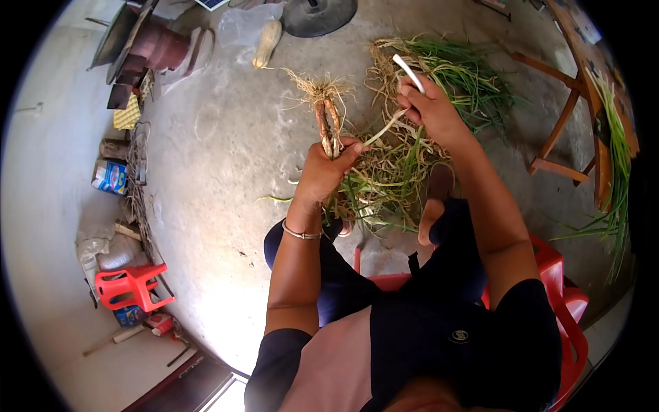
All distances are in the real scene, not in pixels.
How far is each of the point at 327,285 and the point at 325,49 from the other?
93.4cm

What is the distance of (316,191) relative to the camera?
28.8 centimetres

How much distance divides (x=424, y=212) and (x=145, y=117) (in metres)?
2.178

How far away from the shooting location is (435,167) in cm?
67.9

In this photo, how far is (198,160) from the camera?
1.048m

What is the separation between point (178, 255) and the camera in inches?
48.04

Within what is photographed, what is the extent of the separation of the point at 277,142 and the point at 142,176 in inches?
53.29

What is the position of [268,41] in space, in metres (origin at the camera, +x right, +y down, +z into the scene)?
(-0.260, -0.770, 0.746)

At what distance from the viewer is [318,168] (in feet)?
0.930

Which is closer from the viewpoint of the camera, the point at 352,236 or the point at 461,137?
the point at 461,137

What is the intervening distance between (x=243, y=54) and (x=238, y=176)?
697mm

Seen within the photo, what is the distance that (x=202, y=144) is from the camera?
1025mm

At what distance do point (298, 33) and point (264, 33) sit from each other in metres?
0.169

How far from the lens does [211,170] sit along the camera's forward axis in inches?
40.35

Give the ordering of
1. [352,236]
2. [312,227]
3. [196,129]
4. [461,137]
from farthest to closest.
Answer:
[196,129], [352,236], [312,227], [461,137]

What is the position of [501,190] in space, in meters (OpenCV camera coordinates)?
(0.245, -0.020, 0.213)

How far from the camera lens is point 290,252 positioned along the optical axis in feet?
1.044

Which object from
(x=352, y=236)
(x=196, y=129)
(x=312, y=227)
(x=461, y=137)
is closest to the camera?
(x=461, y=137)

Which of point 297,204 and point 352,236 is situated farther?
point 352,236

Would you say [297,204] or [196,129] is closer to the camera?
[297,204]

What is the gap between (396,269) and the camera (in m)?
0.801

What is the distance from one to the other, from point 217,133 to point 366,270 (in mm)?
1004

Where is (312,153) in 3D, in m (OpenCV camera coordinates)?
(-0.016, -0.073, 0.295)
